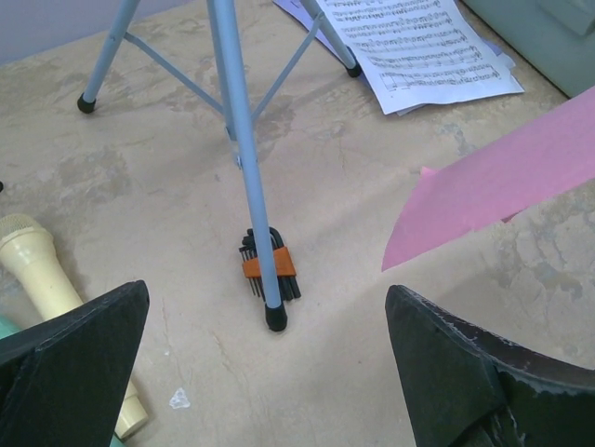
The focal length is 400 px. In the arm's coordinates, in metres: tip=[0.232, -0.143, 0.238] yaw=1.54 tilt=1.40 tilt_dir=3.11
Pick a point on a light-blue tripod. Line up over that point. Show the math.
Light-blue tripod: pixel (235, 107)
Going straight down, the gripper lands at: (277, 397)
Gap right in the image ≈ -0.030 m
Gap up in the image ≈ 0.167 m
Image right, in the arm's axes = (cos(yaw), sin(yaw)) = (cos(1.54), sin(1.54)) = (0.031, 1.000)
Image up, in the arm's axes = (-sin(yaw), cos(yaw)) = (-1.000, 0.031)
Move = gap right · image right + gap up · image up = -0.030 · (0.031, 1.000) + 0.167 · (-1.000, 0.031) = (-0.168, -0.025) m
New position = tip + move = (0.232, -0.143) + (-0.168, -0.025) = (0.064, -0.168) m
Length of the move = √((-0.168)² + (-0.025)²) = 0.170 m
Lined up before the move (within 0.02 m)? 0.170 ≥ 0.02, so no
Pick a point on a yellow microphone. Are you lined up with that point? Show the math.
Yellow microphone: pixel (21, 241)
Going straight down, the gripper lands at: (277, 397)
Gap right in the image ≈ -0.236 m
Gap up in the image ≈ 0.122 m
Image right, in the arm's axes = (cos(yaw), sin(yaw)) = (cos(1.54), sin(1.54)) = (0.031, 1.000)
Image up, in the arm's axes = (-sin(yaw), cos(yaw)) = (-1.000, 0.031)
Move = gap right · image right + gap up · image up = -0.236 · (0.031, 1.000) + 0.122 · (-1.000, 0.031) = (-0.129, -0.232) m
New position = tip + move = (0.232, -0.143) + (-0.129, -0.232) = (0.103, -0.375) m
Length of the move = √((-0.129)² + (-0.232)²) = 0.265 m
Lined up (within 0.02 m)? 0.265 ≥ 0.02, so no
